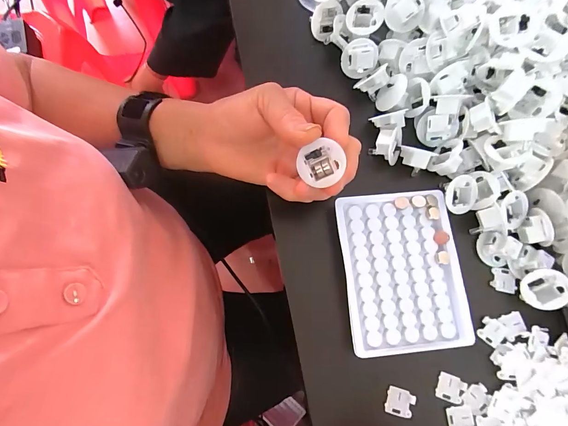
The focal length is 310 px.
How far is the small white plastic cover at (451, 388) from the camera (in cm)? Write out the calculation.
Edge pixels: (438, 377), (467, 389)
Real size ≈ 2.5 cm
Apparent size = √((467 − 438)² + (389 − 377)²) = 31 px
Depth = focal length × real size / apparent size = 310 × 2.5 / 31 = 25.0 cm
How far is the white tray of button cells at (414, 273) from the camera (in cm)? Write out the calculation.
Edge pixels: (395, 192), (416, 353)
Real size ≈ 13.6 cm
Apparent size = √((416 − 395)² + (353 − 192)²) = 162 px
Depth = focal length × real size / apparent size = 310 × 13.6 / 162 = 26.0 cm
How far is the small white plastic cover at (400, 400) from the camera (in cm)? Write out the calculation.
Edge pixels: (386, 394), (416, 402)
Real size ≈ 2.4 cm
Apparent size = √((416 − 386)² + (402 − 394)²) = 31 px
Depth = focal length × real size / apparent size = 310 × 2.4 / 31 = 24.0 cm
